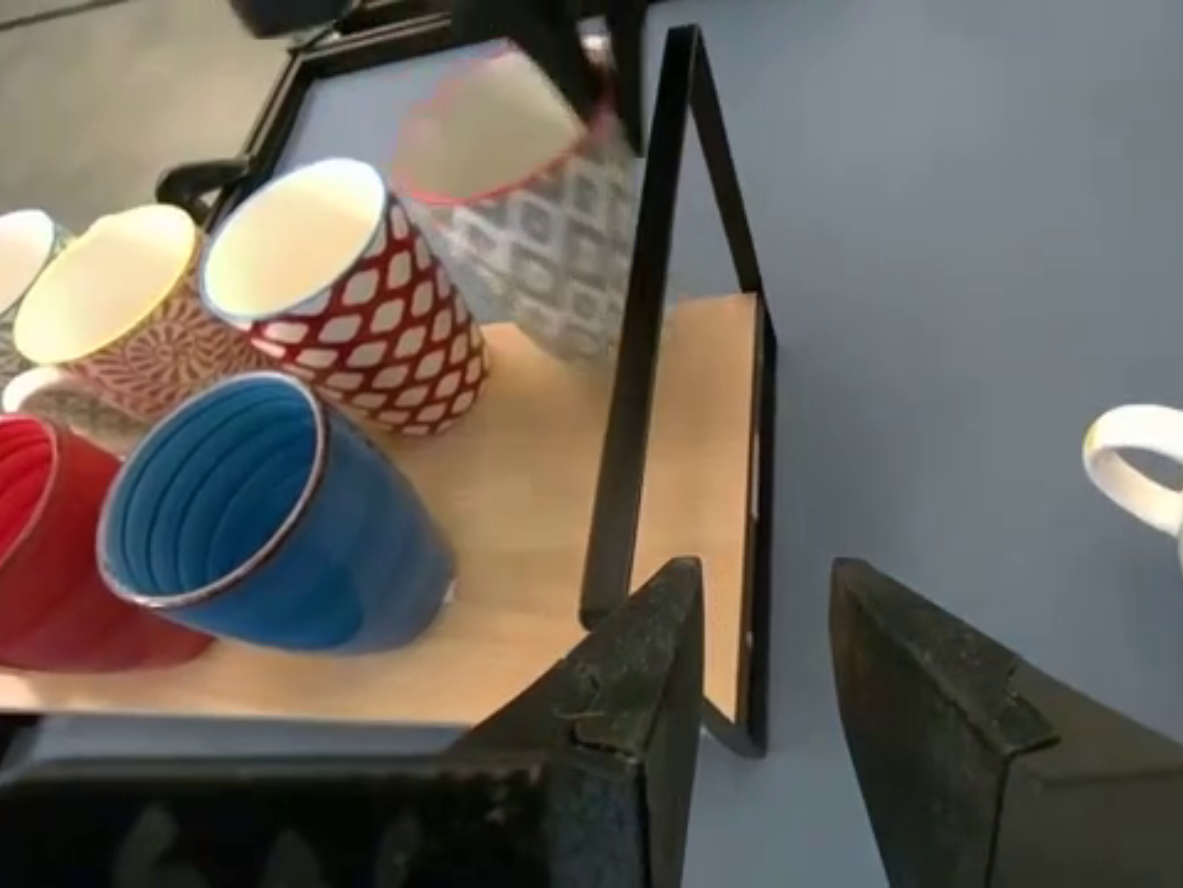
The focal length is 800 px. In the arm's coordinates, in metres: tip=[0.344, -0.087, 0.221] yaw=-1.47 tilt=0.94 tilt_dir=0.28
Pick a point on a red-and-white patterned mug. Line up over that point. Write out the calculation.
Red-and-white patterned mug: at (324, 275)
Where the gripper would land: (867, 825)
Gap right in the picture: about -0.167 m
Gap up in the picture: about 0.168 m
Picture right, in the arm's axes = (cos(yaw), sin(yaw)) = (cos(-1.47), sin(-1.47)) = (0.101, -0.995)
Picture up, in the arm's axes = (-sin(yaw), cos(yaw)) = (0.995, 0.101)
Move = gap right * picture right + gap up * picture up = -0.167 * (0.101, -0.995) + 0.168 * (0.995, 0.101) = (0.150, 0.183) m
New position = tip + move = (0.344, -0.087) + (0.150, 0.183) = (0.494, 0.096) m
Distance to move = sqrt(0.150^2 + 0.183^2) = 0.237 m
Lined up already (within 0.02 m)? 0.237 >= 0.02, so no
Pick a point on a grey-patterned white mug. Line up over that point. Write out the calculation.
Grey-patterned white mug: at (558, 218)
Where the gripper would land: (867, 825)
Gap right in the picture: about -0.077 m
Gap up in the picture: about 0.176 m
Picture right, in the arm's axes = (cos(yaw), sin(yaw)) = (cos(-1.47), sin(-1.47)) = (0.101, -0.995)
Picture up, in the arm's axes = (-sin(yaw), cos(yaw)) = (0.995, 0.101)
Move = gap right * picture right + gap up * picture up = -0.077 * (0.101, -0.995) + 0.176 * (0.995, 0.101) = (0.167, 0.094) m
New position = tip + move = (0.344, -0.087) + (0.167, 0.094) = (0.511, 0.007) m
Distance to move = sqrt(0.167^2 + 0.094^2) = 0.192 m
Lined up already (within 0.02 m)? 0.192 >= 0.02, so no
